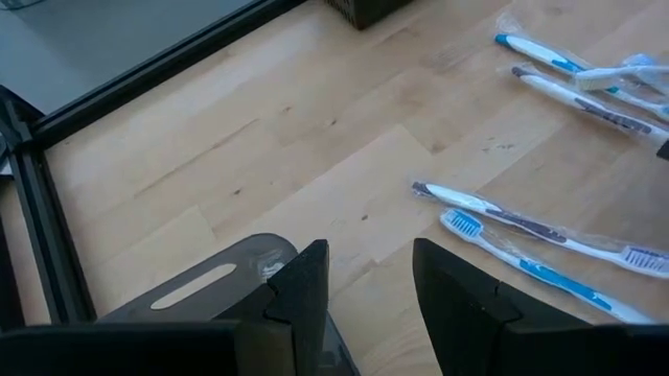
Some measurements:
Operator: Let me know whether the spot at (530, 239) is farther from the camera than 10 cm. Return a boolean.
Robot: True
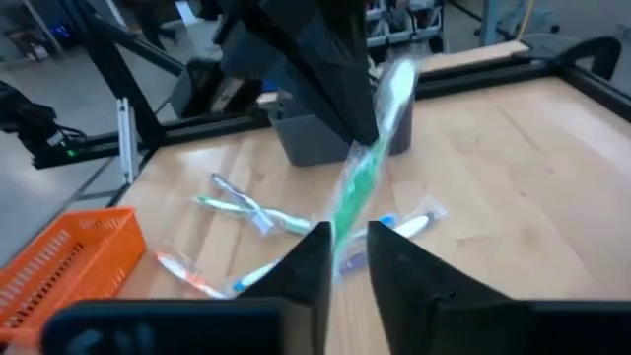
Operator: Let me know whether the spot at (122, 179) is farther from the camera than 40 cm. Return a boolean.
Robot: True
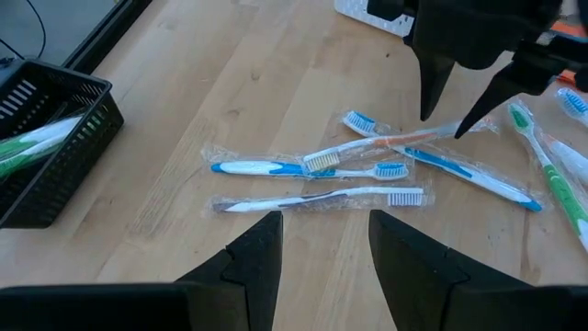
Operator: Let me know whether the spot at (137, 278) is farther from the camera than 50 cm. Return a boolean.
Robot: False
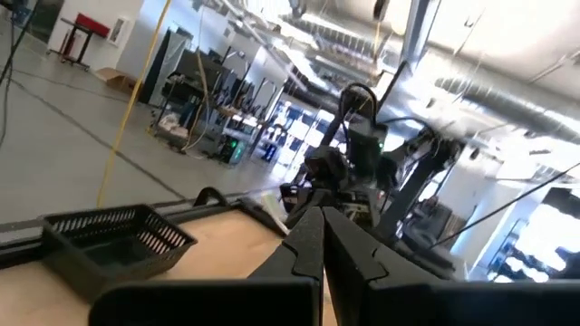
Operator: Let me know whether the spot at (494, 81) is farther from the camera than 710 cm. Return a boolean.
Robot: False
